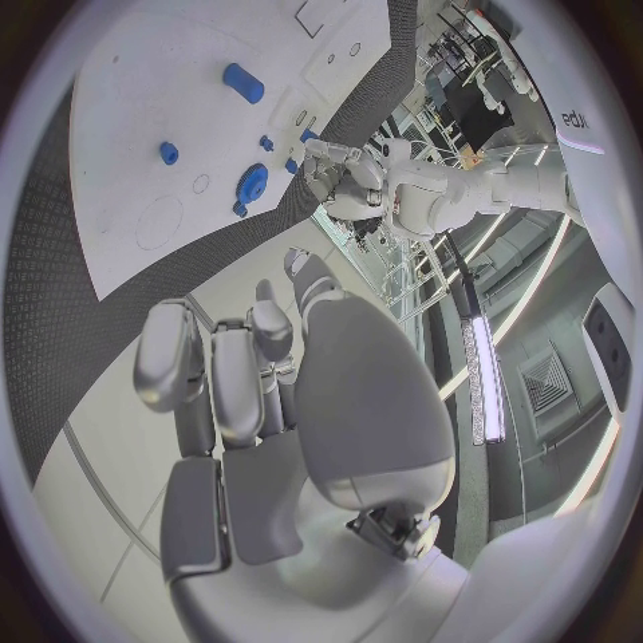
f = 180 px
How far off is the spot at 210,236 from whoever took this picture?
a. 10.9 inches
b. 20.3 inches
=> a
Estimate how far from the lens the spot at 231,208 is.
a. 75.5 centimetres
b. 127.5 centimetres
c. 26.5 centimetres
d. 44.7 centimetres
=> c
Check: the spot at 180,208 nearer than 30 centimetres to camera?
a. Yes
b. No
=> a
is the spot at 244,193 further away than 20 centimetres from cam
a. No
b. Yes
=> b
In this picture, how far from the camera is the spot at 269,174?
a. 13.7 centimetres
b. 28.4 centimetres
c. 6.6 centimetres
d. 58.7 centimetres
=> b
